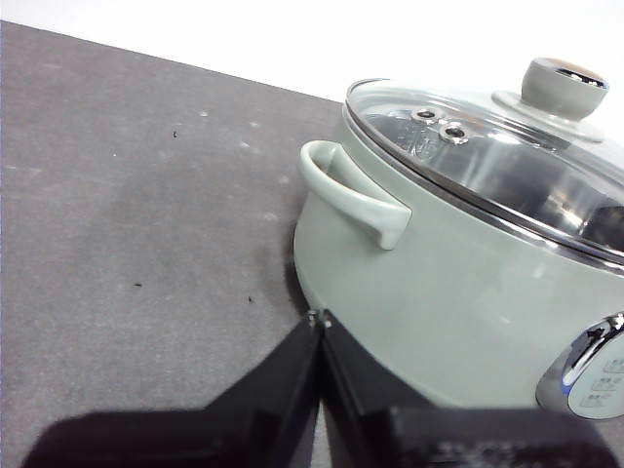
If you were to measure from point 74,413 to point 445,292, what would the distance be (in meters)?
0.189

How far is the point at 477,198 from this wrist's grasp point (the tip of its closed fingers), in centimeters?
10.7

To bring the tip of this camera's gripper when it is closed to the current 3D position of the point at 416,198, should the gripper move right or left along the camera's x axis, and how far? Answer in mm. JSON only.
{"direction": "right", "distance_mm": 47}

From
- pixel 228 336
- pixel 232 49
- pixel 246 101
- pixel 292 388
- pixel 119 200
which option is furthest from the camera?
pixel 232 49

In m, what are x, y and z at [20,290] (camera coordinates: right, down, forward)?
(-0.177, 0.033, 0.264)

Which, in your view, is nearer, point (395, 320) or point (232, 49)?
point (395, 320)

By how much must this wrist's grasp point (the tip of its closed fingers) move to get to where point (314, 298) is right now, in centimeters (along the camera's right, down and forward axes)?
(-0.3, 1.5, 15.4)

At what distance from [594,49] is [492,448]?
98.2 cm

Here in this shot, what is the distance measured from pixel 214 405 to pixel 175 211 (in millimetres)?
312

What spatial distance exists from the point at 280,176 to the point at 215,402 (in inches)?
15.98

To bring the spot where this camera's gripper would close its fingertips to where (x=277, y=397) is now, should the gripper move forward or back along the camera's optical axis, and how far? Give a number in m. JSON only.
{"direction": "back", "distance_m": 0.051}

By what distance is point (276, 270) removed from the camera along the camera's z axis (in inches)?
13.59

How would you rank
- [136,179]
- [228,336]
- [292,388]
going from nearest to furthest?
[292,388], [228,336], [136,179]

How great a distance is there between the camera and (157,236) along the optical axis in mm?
339

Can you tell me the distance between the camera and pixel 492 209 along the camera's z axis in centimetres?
19.7

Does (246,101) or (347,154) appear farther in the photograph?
(246,101)

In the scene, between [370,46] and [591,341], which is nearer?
[591,341]

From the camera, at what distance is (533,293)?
0.656 ft

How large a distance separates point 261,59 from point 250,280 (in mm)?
525

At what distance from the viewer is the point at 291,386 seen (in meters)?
0.086

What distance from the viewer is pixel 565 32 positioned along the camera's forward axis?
0.794 metres

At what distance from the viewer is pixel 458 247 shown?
20.6cm

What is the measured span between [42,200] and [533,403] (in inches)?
13.94

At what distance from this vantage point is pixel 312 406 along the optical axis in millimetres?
107

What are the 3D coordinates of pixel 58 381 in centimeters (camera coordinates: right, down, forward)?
(-13.2, 7.4, 22.5)

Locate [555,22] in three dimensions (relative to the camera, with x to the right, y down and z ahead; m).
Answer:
(0.414, -0.372, 0.780)

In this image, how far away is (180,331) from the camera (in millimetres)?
272
